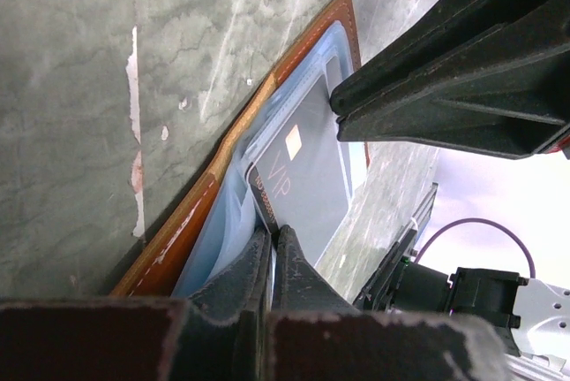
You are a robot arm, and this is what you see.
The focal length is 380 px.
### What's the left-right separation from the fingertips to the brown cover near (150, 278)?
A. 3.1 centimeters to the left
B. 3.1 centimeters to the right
A. 3.1 centimeters to the left

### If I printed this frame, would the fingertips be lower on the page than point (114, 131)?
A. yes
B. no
A. yes

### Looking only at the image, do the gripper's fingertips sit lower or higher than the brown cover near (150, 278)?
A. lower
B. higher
B. higher

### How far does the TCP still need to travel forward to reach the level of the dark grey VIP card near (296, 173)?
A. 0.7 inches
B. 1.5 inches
A. 0.7 inches

